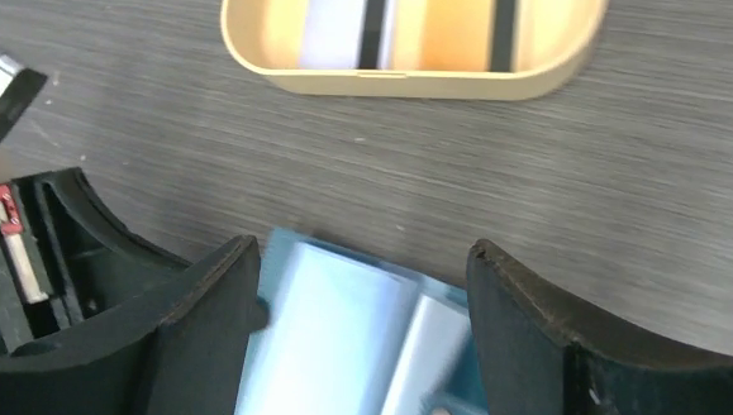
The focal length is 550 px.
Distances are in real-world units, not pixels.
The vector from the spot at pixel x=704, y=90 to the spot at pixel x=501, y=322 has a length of 20.0 cm.
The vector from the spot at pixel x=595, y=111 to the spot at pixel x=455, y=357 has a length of 13.4 cm.
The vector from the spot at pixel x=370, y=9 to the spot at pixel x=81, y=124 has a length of 21.3 cm.
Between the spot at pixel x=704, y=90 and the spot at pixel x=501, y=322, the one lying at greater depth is the spot at pixel x=704, y=90.
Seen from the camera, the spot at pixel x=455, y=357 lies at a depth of 25.5 cm.
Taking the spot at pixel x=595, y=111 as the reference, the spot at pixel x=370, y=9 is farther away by 4.0 cm.
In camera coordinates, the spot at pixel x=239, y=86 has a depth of 32.9 cm.
